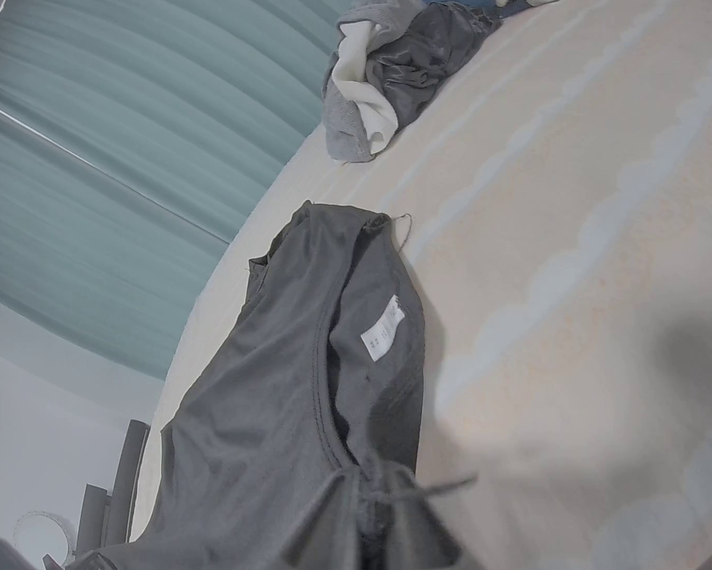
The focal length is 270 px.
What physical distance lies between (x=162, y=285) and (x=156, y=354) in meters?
0.73

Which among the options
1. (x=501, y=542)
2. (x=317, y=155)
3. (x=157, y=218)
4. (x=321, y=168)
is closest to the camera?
(x=501, y=542)

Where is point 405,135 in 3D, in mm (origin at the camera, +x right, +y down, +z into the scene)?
(49, -153, 262)

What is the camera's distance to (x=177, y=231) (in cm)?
149.9

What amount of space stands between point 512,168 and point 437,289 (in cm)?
7.8

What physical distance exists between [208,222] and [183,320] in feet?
2.72

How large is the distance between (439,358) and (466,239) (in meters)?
0.06

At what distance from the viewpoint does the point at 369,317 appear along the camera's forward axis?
144 millimetres

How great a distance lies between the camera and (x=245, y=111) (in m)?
1.27

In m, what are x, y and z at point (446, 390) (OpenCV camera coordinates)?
(0.035, 0.040, 0.096)

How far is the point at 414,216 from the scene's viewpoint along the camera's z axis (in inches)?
6.84

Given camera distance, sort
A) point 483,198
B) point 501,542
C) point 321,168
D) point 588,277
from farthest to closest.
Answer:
1. point 321,168
2. point 483,198
3. point 588,277
4. point 501,542

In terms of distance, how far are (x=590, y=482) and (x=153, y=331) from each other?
2449 mm

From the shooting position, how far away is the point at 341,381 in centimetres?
13.5

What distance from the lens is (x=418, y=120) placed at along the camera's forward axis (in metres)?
0.26

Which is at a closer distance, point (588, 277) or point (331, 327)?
point (588, 277)

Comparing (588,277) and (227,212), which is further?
(227,212)

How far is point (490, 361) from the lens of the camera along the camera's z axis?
0.09m

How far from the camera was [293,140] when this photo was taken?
4.624 ft

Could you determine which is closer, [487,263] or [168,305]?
[487,263]

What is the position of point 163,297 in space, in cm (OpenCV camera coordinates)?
(-137.5, 4.9, 169.5)

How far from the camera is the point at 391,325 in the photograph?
0.13m

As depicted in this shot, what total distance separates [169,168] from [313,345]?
167.7 cm
